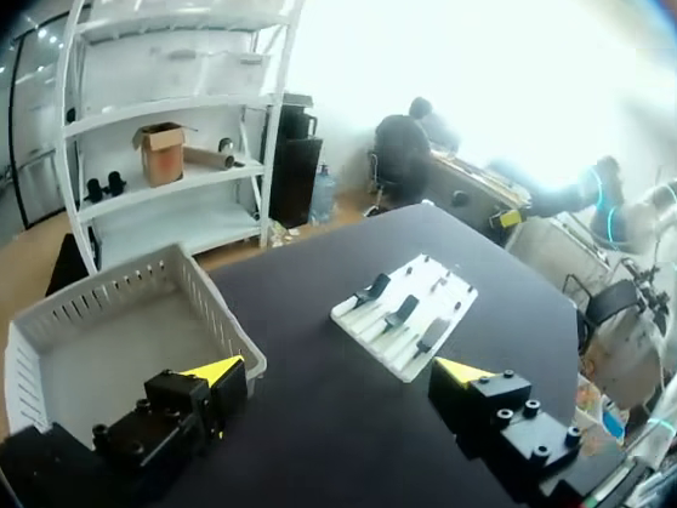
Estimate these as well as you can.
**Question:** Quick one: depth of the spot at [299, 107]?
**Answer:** 1.56 metres

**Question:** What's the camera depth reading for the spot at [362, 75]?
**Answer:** 1.95 metres

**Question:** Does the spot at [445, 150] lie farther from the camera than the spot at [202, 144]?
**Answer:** Yes

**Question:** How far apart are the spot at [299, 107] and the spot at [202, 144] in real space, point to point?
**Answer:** 0.71 metres

